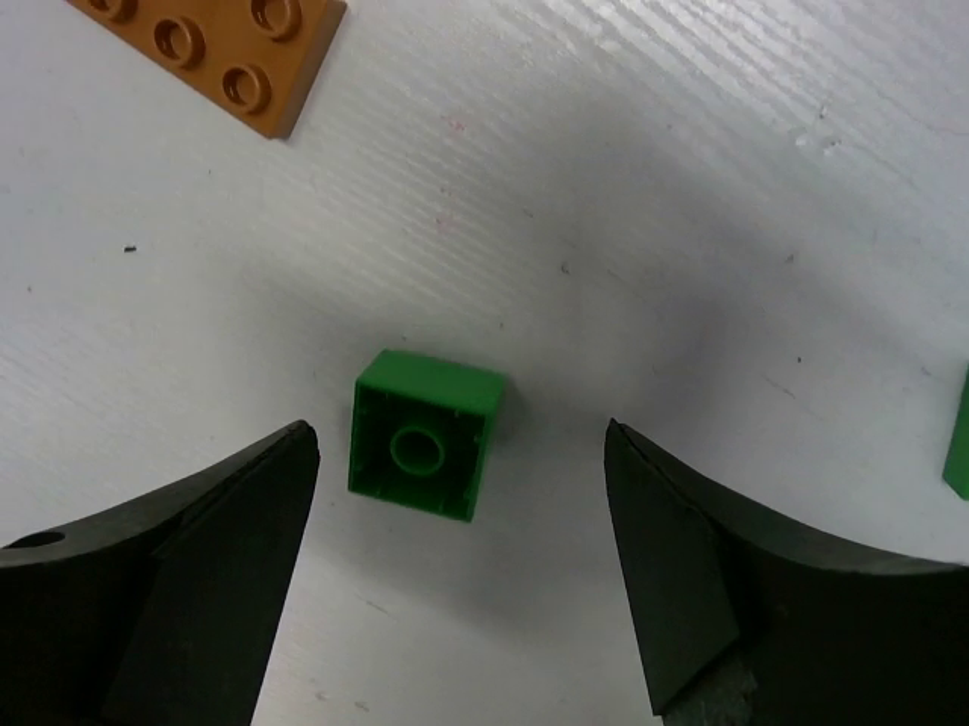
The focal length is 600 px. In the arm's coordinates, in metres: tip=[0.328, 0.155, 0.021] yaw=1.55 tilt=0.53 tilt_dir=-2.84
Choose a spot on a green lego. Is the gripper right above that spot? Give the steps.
Green lego: pixel (426, 412)
Where the gripper would land: (459, 437)
Error right in the picture ≈ -0.006 m
Error up in the picture ≈ 0.010 m
Picture right, in the arm's axes = (cos(yaw), sin(yaw)) = (cos(1.55), sin(1.55)) = (0.021, 1.000)
Picture up, in the arm's axes = (-sin(yaw), cos(yaw)) = (-1.000, 0.021)
Move = error right × picture right + error up × picture up = -0.006 × (0.021, 1.000) + 0.010 × (-1.000, 0.021) = (-0.010, -0.006) m
Goal = tip + move = (0.328, 0.155) + (-0.010, -0.006) = (0.318, 0.149) m
Distance to move = √((-0.010)² + (-0.006)²) = 0.012 m
Lined up (within 0.02 m)? 0.012 < 0.02, so yes
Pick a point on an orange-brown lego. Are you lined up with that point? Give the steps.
Orange-brown lego: pixel (250, 53)
Where the gripper would land: (459, 437)
Error right in the picture ≈ -0.043 m
Error up in the picture ≈ 0.086 m
Picture right, in the arm's axes = (cos(yaw), sin(yaw)) = (cos(1.55), sin(1.55)) = (0.021, 1.000)
Picture up, in the arm's axes = (-sin(yaw), cos(yaw)) = (-1.000, 0.021)
Move = error right × picture right + error up × picture up = -0.043 × (0.021, 1.000) + 0.086 × (-1.000, 0.021) = (-0.087, -0.041) m
Goal = tip + move = (0.328, 0.155) + (-0.087, -0.041) = (0.241, 0.114) m
Distance to move = √((-0.087)² + (-0.041)²) = 0.096 m
Lined up (within 0.02 m)? 0.096 ≥ 0.02, so no
